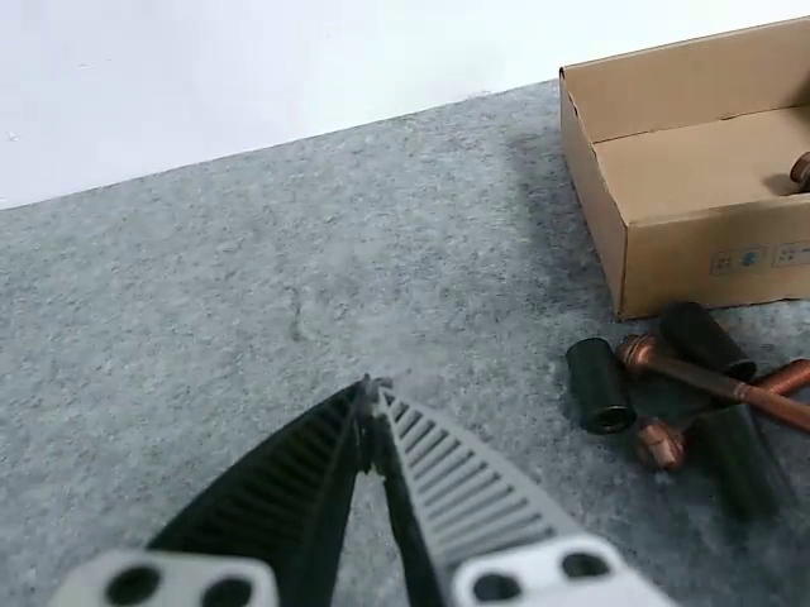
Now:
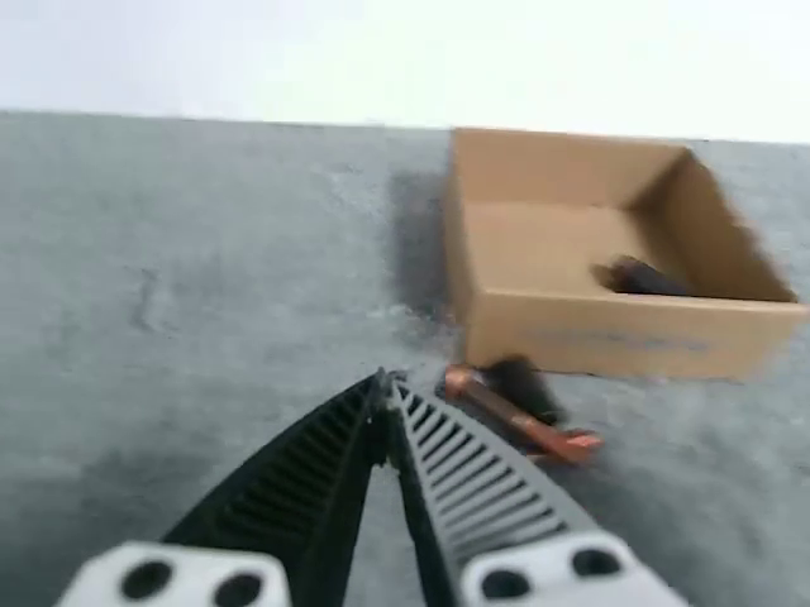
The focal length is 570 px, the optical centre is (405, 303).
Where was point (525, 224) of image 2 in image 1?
[668, 152]
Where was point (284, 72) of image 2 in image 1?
[380, 68]
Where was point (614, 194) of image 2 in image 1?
[772, 92]
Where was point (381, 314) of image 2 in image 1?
[524, 282]
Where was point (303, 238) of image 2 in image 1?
[429, 224]
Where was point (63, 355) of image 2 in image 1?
[237, 376]
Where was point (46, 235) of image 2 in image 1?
[204, 273]
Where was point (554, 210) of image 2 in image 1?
[700, 129]
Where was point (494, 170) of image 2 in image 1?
[619, 102]
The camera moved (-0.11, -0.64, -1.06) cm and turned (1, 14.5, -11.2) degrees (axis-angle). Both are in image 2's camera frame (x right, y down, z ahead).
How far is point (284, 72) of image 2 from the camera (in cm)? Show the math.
Match in image 1: (380, 68)
Lens distortion: small
Without the rotation = (380, 68) rotated by (-1, -14.5, 11.2) degrees = (280, 57)
Disparity in y = 57 − 72 = -15 px
Pixels from centre = 57 − 303 = -246 px
Depth = (focal length × move down − pixels from centre × move ahead) / disparity = (570 × (-0.64) − (-246) × (-1.06)) / (-15) = (-364.8 − 260.76) / (-15) = -625.56 / (-15) = 41.7 cm
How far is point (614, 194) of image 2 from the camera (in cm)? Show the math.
Match in image 1: (772, 92)
Lens distortion: small
Without the rotation = (772, 92) rotated by (-1, -14.5, 11.2) degrees = (620, 181)
Disparity in y = 181 − 194 = -13 px
Pixels from centre = 181 − 303 = -122 px
Depth = (focal length × move down − pixels from centre × move ahead) / disparity = (570 × (-0.64) − (-122) × (-1.06)) / (-13) = (-364.8 − 129.32) / (-13) = -494.12 / (-13) = 38.0 cm
